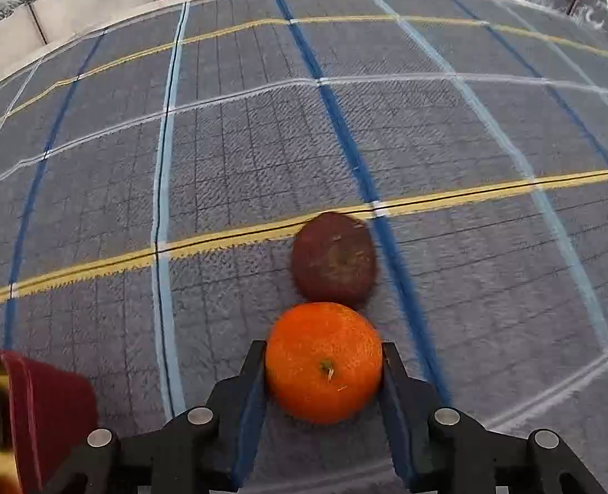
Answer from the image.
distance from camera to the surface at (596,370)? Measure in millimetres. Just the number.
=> 116
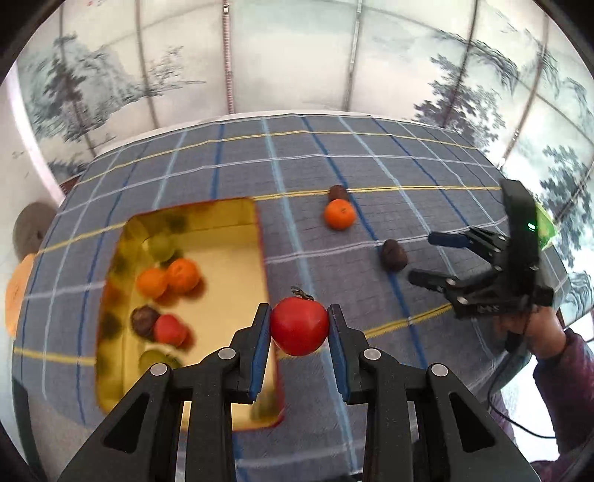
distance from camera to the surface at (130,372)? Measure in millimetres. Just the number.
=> 172
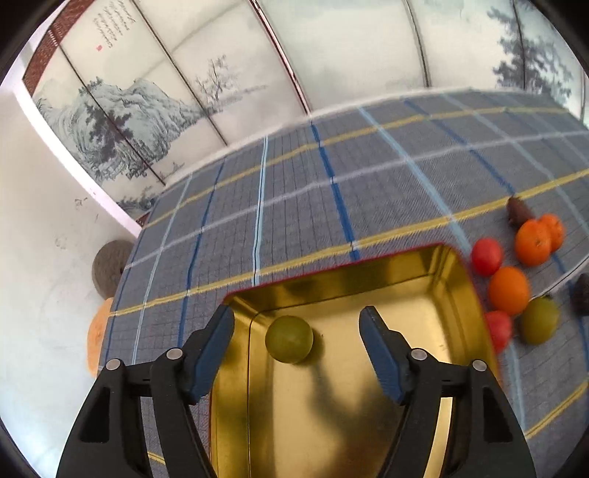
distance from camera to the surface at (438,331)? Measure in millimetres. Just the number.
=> 137
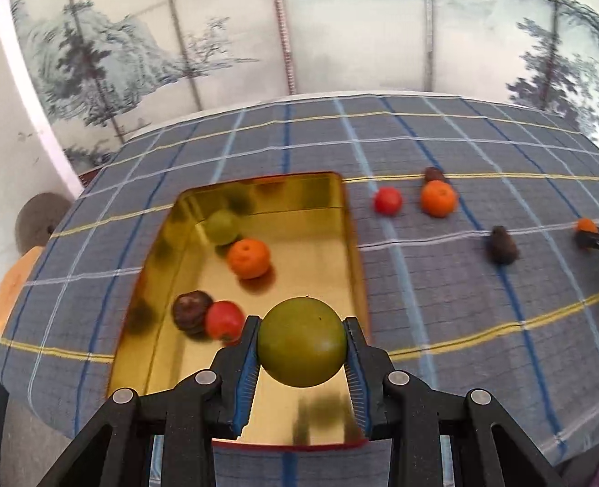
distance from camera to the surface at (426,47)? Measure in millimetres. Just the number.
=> 728
